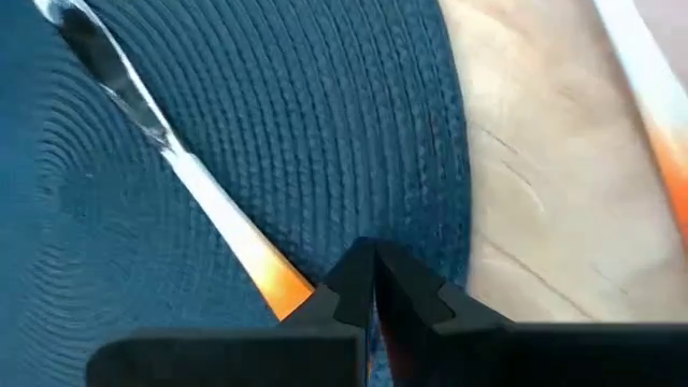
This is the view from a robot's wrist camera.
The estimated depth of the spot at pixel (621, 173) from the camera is nine centimetres.
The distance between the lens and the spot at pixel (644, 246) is nine centimetres.
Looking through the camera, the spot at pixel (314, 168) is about twelve centimetres away.
